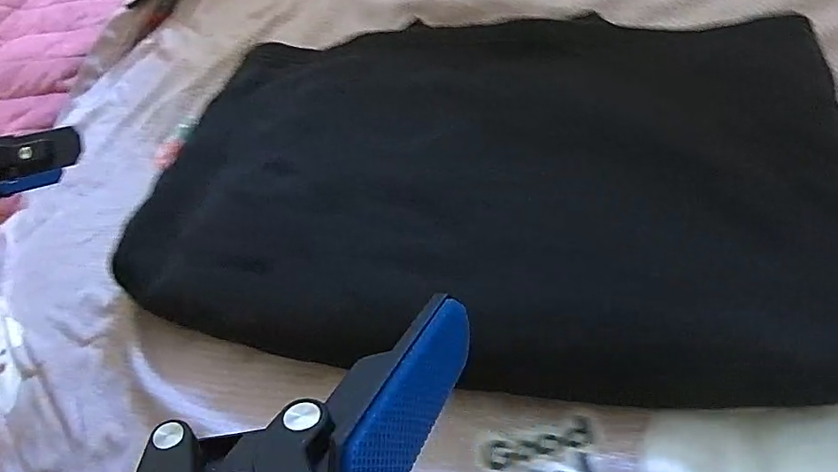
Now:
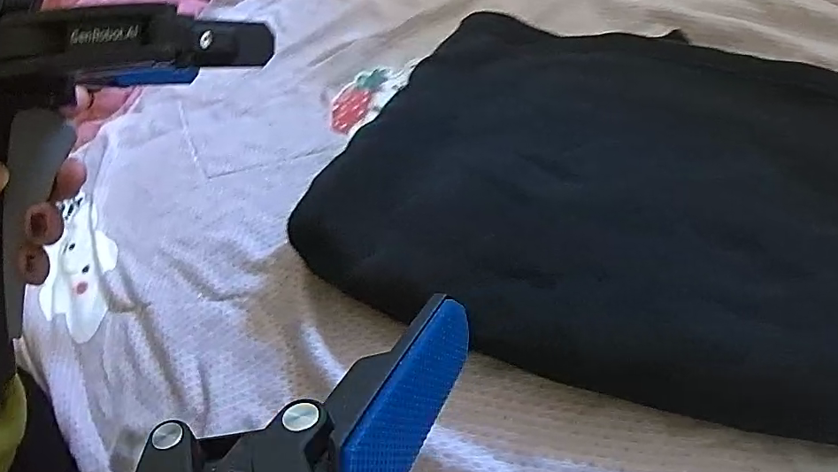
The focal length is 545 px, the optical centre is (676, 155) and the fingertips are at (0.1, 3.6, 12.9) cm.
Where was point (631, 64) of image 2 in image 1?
[371, 59]
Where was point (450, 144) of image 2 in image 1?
[219, 170]
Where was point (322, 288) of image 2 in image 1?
[144, 315]
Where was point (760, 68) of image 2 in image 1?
[491, 34]
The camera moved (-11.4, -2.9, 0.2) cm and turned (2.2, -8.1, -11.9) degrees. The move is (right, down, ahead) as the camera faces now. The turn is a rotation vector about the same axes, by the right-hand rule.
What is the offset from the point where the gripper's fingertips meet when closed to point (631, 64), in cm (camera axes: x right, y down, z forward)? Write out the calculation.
Same point in image 1: (371, 59)
Lens distortion: too large to triangulate
Depth ≈ 33.7 cm
Right of the camera = (x - centre x) × depth / focal length = (631 - 676) × 33.7 / 545 = -2.8 cm
Down from the camera = (y - centre y) × depth / focal length = (64 - 155) × 33.7 / 545 = -5.6 cm
From the fingertips = (right, down, depth) - fingertips = (-2.8, -5.6, 33.7) - (0.1, 3.6, 12.9) = (-2.9, -9.2, 20.8) cm
Would the fingertips close on that exact spot? no
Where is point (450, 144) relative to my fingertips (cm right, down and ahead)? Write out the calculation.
Same point in image 1: (219, 170)
Lens distortion: too large to triangulate
Depth ≈ 27.8 cm
Right of the camera ≈ -12.2 cm
Down from the camera ≈ -0.6 cm
From the fingertips = (right, down, depth) - fingertips = (-12.2, -0.6, 27.8) - (0.1, 3.6, 12.9) = (-12.3, -4.2, 14.9) cm
Would the fingertips close on that exact spot? no
